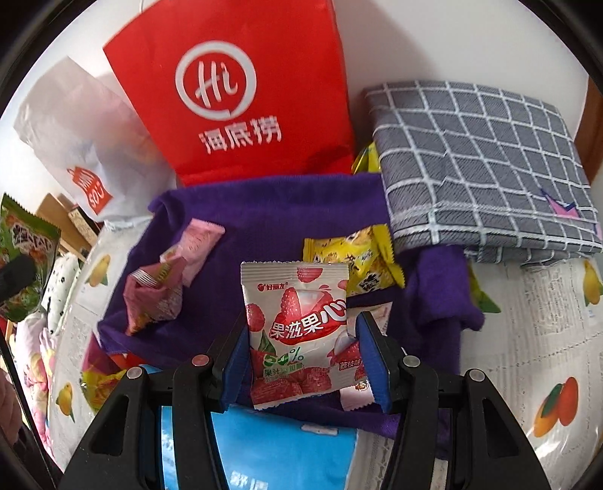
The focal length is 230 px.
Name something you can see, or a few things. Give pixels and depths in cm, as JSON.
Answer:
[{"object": "purple cloth", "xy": [263, 210], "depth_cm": 25.0}, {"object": "yellow packet", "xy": [354, 259], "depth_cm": 14.6}, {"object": "blue packet", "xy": [279, 448], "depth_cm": 8.5}, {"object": "folded grey checked cloth", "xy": [479, 166], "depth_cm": 16.5}, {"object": "pink packet", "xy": [199, 241], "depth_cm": 23.0}, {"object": "crumpled pink-green packet", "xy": [154, 297], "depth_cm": 17.1}]

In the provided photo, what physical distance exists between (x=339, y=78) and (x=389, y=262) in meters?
0.15

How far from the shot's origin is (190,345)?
183mm

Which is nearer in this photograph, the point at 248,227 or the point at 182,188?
the point at 248,227

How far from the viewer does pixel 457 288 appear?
5.16 inches

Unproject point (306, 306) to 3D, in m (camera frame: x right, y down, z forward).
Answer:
(0.000, 0.024, 0.110)

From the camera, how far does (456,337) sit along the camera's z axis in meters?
0.12

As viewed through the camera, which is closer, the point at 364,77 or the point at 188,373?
the point at 188,373

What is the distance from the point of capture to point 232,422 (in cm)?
9.7

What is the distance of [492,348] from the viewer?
0.13m

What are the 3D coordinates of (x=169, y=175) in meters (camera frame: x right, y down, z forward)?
(-0.199, -0.117, 0.280)

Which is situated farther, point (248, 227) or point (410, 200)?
point (248, 227)

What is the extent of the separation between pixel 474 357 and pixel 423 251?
97 mm

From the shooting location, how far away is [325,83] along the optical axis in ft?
0.50

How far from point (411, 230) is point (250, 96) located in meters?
0.18

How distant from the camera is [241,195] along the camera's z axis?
253 mm

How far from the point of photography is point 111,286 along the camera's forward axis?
0.25 meters

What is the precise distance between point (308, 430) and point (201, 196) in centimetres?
27.2
